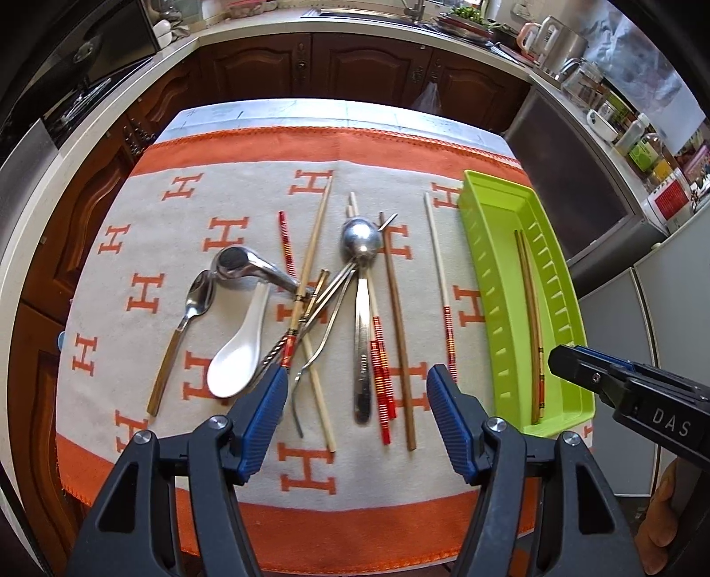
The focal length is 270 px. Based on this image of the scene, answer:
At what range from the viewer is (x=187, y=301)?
8.89 inches

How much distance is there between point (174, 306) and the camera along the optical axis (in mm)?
225

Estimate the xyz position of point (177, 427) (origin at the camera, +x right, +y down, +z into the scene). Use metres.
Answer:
(-0.154, 0.111, 0.184)

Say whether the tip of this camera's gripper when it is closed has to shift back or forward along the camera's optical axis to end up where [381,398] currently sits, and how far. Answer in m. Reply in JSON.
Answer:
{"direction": "forward", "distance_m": 0.084}

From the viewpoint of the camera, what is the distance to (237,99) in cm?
65.4

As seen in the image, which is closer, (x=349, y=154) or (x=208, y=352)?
(x=208, y=352)

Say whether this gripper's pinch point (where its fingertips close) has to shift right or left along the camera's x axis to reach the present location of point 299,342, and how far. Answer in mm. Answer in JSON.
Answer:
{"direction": "left", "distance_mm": 45}

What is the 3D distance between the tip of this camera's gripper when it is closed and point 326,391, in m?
0.096

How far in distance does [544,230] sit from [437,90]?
724 millimetres

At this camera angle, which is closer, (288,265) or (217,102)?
(288,265)

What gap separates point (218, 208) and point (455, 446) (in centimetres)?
31.1

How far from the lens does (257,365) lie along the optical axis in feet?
0.670

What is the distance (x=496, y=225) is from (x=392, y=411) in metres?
0.263

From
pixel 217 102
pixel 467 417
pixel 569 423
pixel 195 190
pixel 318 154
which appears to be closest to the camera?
pixel 467 417

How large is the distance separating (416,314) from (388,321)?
1.16 inches

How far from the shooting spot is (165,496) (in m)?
0.050

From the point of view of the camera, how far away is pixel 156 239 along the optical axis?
0.249 meters

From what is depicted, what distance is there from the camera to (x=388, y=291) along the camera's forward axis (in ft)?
0.844

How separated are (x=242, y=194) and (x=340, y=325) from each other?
19.3cm

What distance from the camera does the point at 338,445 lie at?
0.199 metres

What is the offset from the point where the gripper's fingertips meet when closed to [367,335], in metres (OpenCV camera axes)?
(0.012, -0.005, 0.104)

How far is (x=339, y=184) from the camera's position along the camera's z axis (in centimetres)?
30.1

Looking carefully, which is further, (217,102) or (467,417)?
(217,102)

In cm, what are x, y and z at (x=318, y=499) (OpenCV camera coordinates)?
(-2.9, 16.1, 17.8)

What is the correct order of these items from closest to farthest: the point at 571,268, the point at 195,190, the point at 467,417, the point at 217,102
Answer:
1. the point at 467,417
2. the point at 195,190
3. the point at 571,268
4. the point at 217,102

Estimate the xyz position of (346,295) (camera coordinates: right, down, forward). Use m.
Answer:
(-0.007, -0.005, 0.249)

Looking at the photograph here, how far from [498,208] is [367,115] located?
0.264 meters
